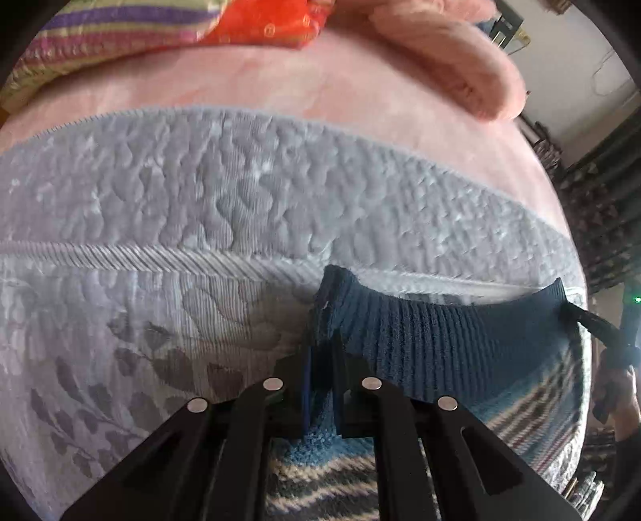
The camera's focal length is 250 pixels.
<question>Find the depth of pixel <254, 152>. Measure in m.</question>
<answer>~0.182 m.</answer>
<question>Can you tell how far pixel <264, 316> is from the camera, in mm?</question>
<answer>~146 mm.</answer>
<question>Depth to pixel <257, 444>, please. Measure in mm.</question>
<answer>~49 mm.</answer>
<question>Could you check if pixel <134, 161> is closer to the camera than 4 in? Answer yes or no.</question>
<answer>No.</answer>
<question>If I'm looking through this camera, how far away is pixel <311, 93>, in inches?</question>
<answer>~9.4 in.</answer>
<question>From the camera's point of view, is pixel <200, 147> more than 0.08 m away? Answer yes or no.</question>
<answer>Yes.</answer>
